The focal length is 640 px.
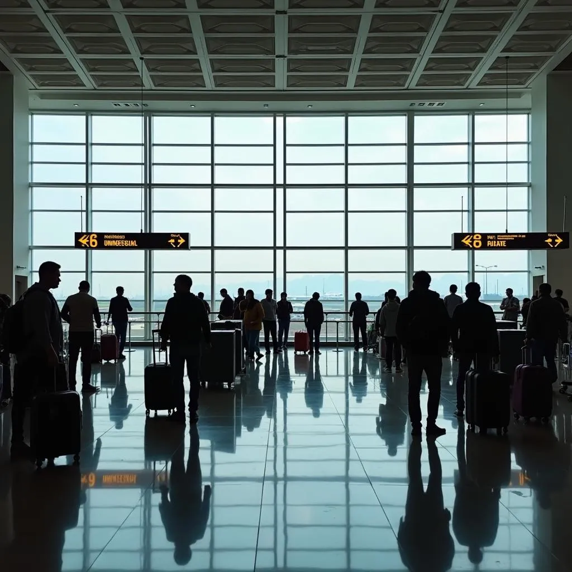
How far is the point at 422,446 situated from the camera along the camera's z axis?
21.2 feet

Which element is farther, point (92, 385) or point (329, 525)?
point (92, 385)

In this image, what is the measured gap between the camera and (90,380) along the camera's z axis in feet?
38.9

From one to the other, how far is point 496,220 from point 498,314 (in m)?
3.24

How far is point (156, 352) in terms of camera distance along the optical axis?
20203mm

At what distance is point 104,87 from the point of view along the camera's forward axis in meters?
20.2

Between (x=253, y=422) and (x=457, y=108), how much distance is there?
1751 cm

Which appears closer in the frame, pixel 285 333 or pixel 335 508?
pixel 335 508

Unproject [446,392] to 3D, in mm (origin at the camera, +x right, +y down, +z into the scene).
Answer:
(2655, 1759, 10602)

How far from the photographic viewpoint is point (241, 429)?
7.32m

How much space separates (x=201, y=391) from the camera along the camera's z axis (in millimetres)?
10555

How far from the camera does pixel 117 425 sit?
7.65 metres

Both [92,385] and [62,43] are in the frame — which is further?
[62,43]

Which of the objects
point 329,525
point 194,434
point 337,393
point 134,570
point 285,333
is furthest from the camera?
point 285,333

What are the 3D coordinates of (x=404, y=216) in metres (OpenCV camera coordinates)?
(4.19, -2.45, 22.62)

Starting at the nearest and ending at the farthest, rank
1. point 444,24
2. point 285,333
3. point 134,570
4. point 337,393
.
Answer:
point 134,570
point 337,393
point 444,24
point 285,333

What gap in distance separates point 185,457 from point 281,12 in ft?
38.8

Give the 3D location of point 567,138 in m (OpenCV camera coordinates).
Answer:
(8.48, -4.45, 19.33)

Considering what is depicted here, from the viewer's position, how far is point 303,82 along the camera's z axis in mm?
19891

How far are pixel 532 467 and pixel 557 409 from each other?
3.48 m

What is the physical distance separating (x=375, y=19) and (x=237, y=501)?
13610 millimetres

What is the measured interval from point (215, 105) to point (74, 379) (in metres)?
13.8

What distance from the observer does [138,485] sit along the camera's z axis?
5.09 m
